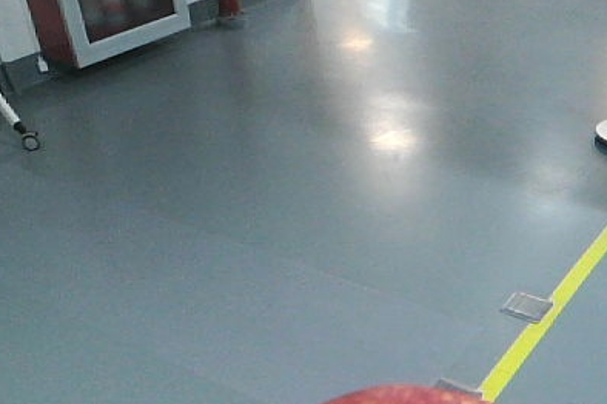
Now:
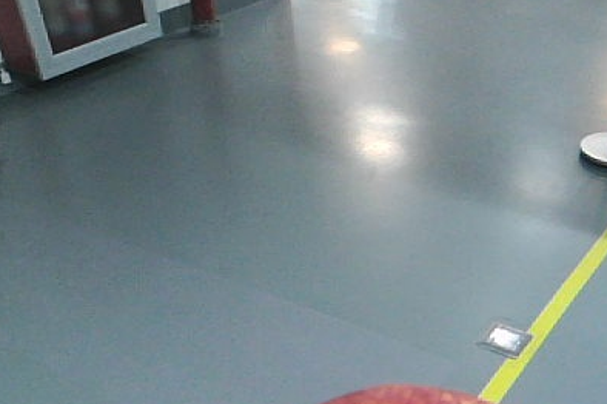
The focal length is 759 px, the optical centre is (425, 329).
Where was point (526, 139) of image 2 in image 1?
[542, 124]
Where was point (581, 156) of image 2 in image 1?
[596, 139]
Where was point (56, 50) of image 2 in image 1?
[91, 39]
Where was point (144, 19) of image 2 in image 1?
[173, 10]
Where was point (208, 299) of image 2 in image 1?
[244, 269]
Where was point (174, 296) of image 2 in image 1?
[212, 266]
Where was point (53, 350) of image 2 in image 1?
[100, 313]
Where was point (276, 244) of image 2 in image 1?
[306, 219]
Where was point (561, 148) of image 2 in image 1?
[577, 132]
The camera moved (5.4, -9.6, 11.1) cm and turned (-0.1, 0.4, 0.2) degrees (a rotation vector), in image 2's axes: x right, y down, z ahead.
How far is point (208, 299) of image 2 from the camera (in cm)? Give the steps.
In image 1: (244, 269)
Lens distortion: small
With the camera's turn undone = (244, 269) rotated by (0.1, -0.4, -0.2) degrees = (238, 268)
Parallax in y = 268 − 299 = -31 px
Pixels from centre = 268 − 329 = -61 px
Depth = (focal length × move down − pixels from centre × move ahead) / parallax = (759 × (-9.6) − (-61) × 11.1) / (-31) = (-7286.4 − (-677.1)) / (-31) = -6609.3 / (-31) = 213.2 cm
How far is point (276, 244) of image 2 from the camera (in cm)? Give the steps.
In image 1: (306, 219)
Lens distortion: small
With the camera's turn undone = (306, 219) rotated by (0.1, -0.4, -0.2) degrees = (300, 218)
Parallax in y = 218 − 244 = -26 px
Pixels from centre = 218 − 329 = -111 px
Depth = (focal length × move down − pixels from centre × move ahead) / parallax = (759 × (-9.6) − (-111) × 11.1) / (-26) = (-7286.4 − (-1232.1)) / (-26) = -6054.3 / (-26) = 232.9 cm
